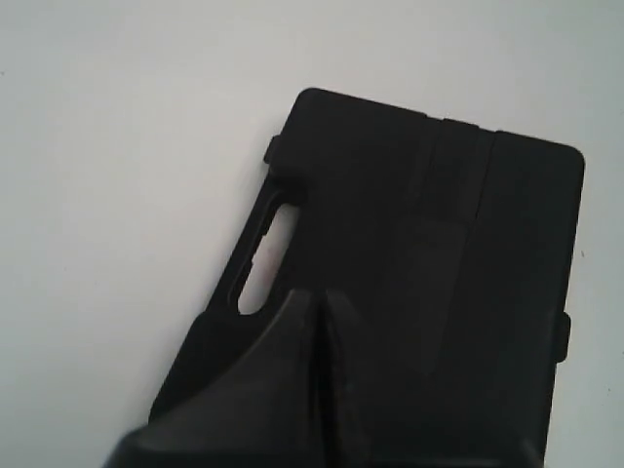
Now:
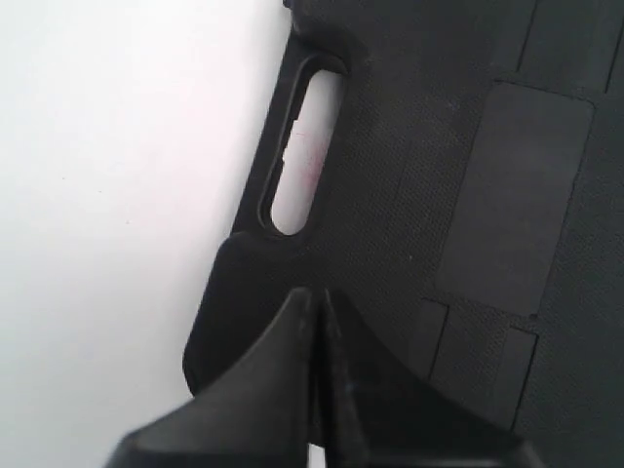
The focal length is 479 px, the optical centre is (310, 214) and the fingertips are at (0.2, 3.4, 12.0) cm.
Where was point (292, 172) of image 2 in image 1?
[257, 274]
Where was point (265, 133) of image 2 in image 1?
[240, 238]
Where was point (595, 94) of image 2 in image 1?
[468, 220]
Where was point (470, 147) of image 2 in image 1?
[386, 252]
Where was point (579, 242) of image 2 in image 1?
[462, 321]
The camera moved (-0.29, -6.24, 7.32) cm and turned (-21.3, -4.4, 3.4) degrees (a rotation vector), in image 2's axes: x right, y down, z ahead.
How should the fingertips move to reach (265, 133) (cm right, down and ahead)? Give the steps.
Match in image 1: (240, 238)
Lens distortion: small
With the camera's turn undone = (240, 238) rotated by (21.3, 4.4, -3.4) degrees = (271, 58)
Disparity in y = 58 - 133 = -75 px
Pixels from centre = 58 - 214 = -156 px
Depth = (focal length · move down - pixels from centre · move ahead) / disparity = (479 · (-6.24) - (-156) · 7.32) / (-75) = (-2988.96 - (-1141.92)) / (-75) = -1847.04 / (-75) = 24.6 cm
Right of the camera = (x - centre x) · depth / focal length = (265 - 310) · 24.6 / 479 = -2.3 cm
Down from the camera = (y - centre y) · depth / focal length = (133 - 214) · 24.6 / 479 = -4.2 cm
Offset = (right, down, depth) - fingertips = (-2.3, -4.2, 24.6) - (0.2, 3.4, 12.0) = (-2.5, -7.6, 12.6) cm
If I closed now, would that point be between the fingertips? no
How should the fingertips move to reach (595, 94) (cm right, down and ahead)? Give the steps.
Match in image 1: (468, 220)
Lens distortion: small
With the camera's turn undone = (468, 220) rotated by (21.3, 4.4, -3.4) degrees = (518, 19)
Disparity in x = 518 - 595 = -77 px
Pixels from centre = 518 - 310 = 208 px
Depth = (focal length · move right - pixels from centre · move ahead) / disparity = (479 · (-0.29) - 208 · 7.32) / (-77) = (-138.91 - 1522.56) / (-77) = -1661.47 / (-77) = 21.6 cm
Right of the camera ≈ 12.7 cm
Down from the camera ≈ -5.4 cm
Offset = (right, down, depth) - fingertips = (12.7, -5.4, 21.6) - (0.2, 3.4, 12.0) = (12.5, -8.8, 9.6) cm
If I closed now, would that point be between the fingertips? no
